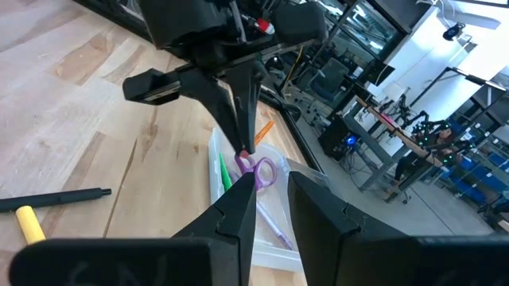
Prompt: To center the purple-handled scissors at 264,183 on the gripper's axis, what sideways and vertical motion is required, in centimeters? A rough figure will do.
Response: 1 centimeter to the right; 14 centimeters down

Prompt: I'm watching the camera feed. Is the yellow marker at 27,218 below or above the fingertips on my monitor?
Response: below

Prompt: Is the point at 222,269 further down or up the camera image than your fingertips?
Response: down

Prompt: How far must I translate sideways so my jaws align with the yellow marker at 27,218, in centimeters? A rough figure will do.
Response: 17 centimeters to the left

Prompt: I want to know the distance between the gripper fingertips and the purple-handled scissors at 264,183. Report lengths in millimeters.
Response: 283 millimeters

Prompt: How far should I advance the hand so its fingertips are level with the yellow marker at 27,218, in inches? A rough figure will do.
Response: 2 inches

